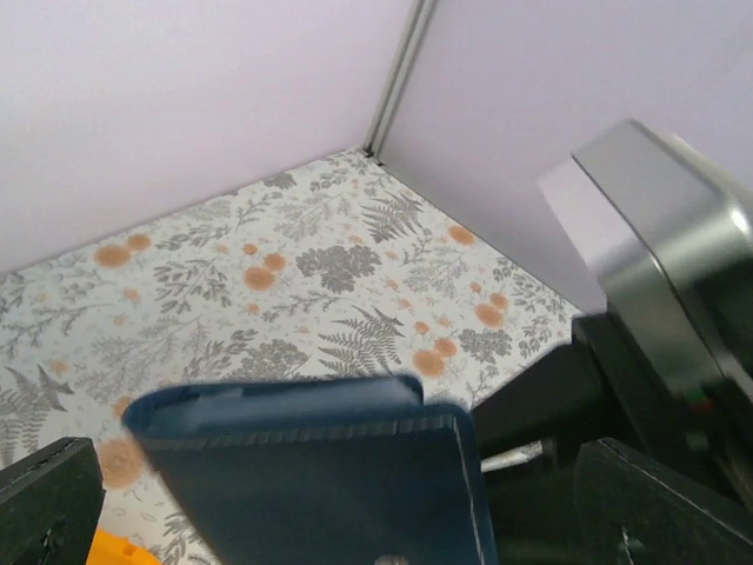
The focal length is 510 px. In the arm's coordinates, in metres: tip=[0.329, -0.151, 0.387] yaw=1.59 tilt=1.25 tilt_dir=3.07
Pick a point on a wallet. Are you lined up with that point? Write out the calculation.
Wallet: pixel (318, 471)
Spot straight below the gripper: (304, 529)
Offset right in the image ≈ 0.000 m
Offset up in the image ≈ 0.007 m
Image right, in the arm's axes = (cos(yaw), sin(yaw)) = (cos(1.59), sin(1.59)) = (-0.019, 1.000)
Image up, in the arm's axes = (-sin(yaw), cos(yaw)) = (-1.000, -0.019)
Move = offset right × image right + offset up × image up = 0.000 × (-0.019, 1.000) + 0.007 × (-1.000, -0.019) = (-0.007, 0.000) m
Target = tip + move = (0.329, -0.151) + (-0.007, 0.000) = (0.322, -0.151) m
Distance to move = √((-0.007)² + 0.000²) = 0.007 m
Lined up (within 0.02 m)? 0.007 < 0.02, so yes
